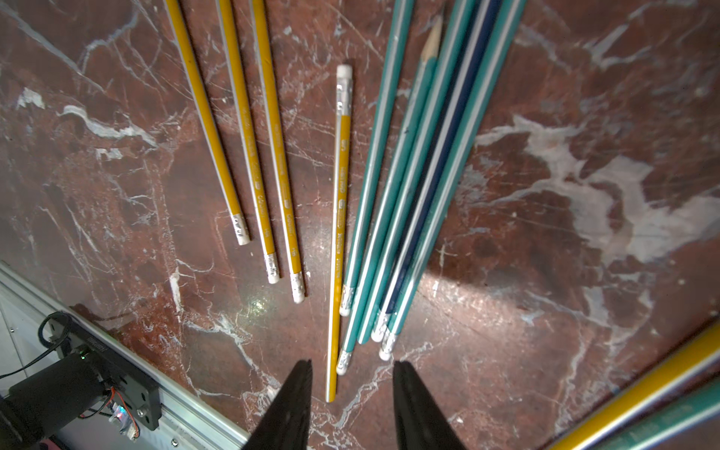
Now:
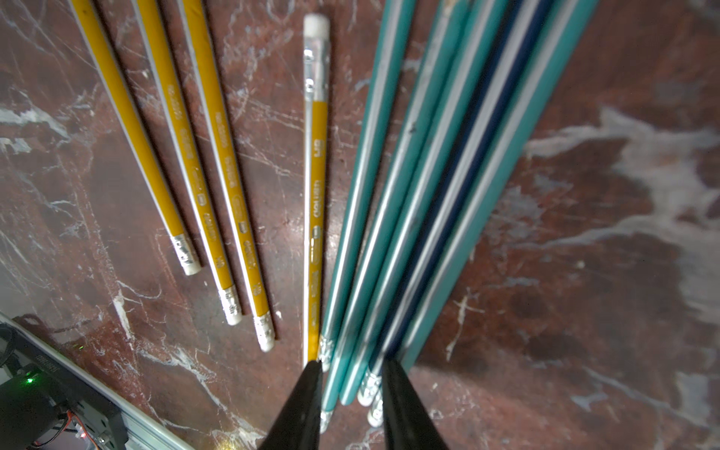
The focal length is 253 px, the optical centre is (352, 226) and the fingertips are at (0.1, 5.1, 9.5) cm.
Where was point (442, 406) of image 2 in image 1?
[432, 337]
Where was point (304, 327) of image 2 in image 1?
[330, 281]
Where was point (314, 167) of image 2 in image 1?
[341, 158]
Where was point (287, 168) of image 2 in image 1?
[320, 161]
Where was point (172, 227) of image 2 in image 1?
[232, 208]
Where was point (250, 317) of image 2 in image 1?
[286, 277]
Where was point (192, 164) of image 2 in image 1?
[253, 160]
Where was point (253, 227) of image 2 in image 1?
[293, 205]
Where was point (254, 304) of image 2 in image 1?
[291, 264]
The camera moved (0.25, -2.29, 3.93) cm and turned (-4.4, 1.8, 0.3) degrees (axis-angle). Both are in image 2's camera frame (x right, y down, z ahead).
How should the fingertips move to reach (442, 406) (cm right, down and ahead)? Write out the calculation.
In image 1: (432, 337)
Lens distortion: small
Corrected for the turn = (432, 337) rotated by (4.4, -1.8, -0.3) degrees = (422, 313)
Parallax in y = 313 − 406 = -93 px
Pixels from centre = 313 − 226 = 87 px
Depth = (focal length × move down − pixels from centre × move ahead) ÷ parallax = (253 × (-2.29) − 87 × 3.93) ÷ (-93) = (-579.37 − 341.91) ÷ (-93) = -921.28 ÷ (-93) = 9.9 cm
Right of the camera ≈ 3.6 cm
Down from the camera ≈ 6.6 cm
From the fingertips = (right, down, depth) − fingertips = (3.6, 6.6, 9.9) − (0.1, 5.1, 9.5) = (3.5, 1.5, 0.4) cm
Would the fingertips close on that exact spot? maybe
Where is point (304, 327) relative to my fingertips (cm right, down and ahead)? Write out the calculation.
In image 1: (330, 281)
Lens distortion: small
Corrected for the turn = (330, 281) rotated by (4.4, -1.8, -0.3) degrees = (323, 261)
Parallax in y = 261 − 327 = -66 px
Pixels from centre = 261 − 226 = 35 px
Depth = (focal length × move down − pixels from centre × move ahead) ÷ parallax = (253 × (-2.29) − 35 × 3.93) ÷ (-66) = (-579.37 − 137.55) ÷ (-66) = -716.92 ÷ (-66) = 10.9 cm
Right of the camera ≈ -2.1 cm
Down from the camera ≈ 4.1 cm
From the fingertips = (right, down, depth) − fingertips = (-2.1, 4.1, 10.9) − (0.1, 5.1, 9.5) = (-2.2, -1.0, 1.4) cm
Would the fingertips close on that exact spot? no
